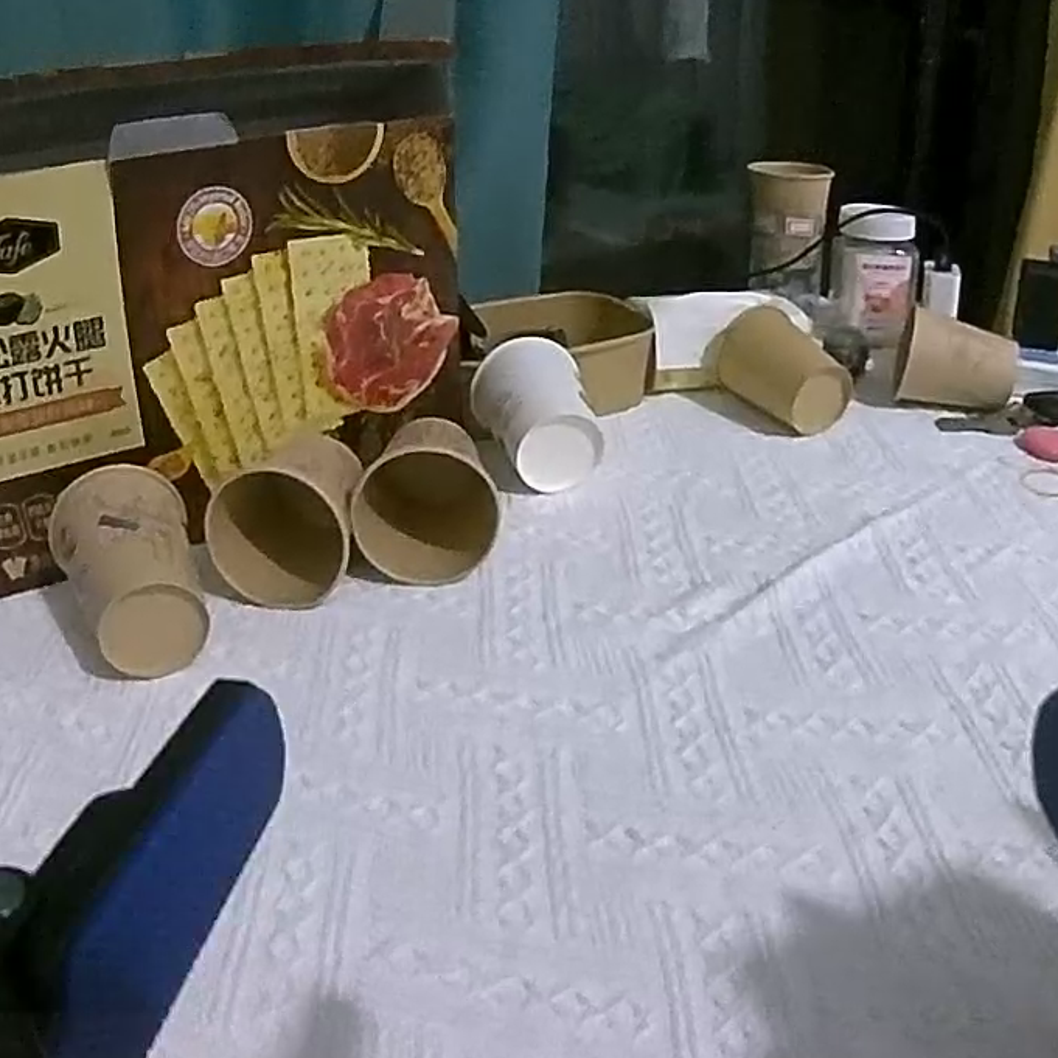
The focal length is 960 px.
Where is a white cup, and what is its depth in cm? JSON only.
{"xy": [530, 401], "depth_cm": 56.4}
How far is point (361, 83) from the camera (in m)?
0.48
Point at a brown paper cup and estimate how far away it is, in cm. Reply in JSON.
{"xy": [428, 507], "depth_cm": 50.3}
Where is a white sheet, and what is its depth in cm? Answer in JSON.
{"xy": [661, 990], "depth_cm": 26.3}
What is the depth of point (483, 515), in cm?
48.3
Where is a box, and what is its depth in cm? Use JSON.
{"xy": [177, 267], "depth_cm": 43.9}
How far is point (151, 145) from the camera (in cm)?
41.1
